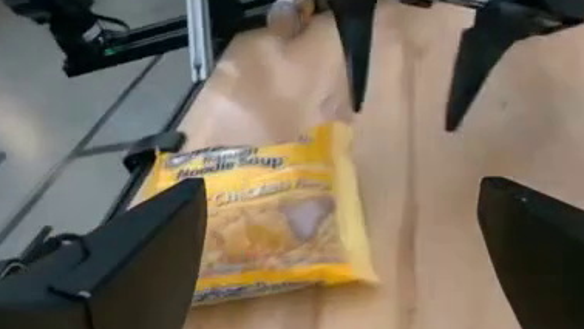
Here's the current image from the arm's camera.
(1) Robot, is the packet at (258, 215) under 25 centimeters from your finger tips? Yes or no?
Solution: Yes
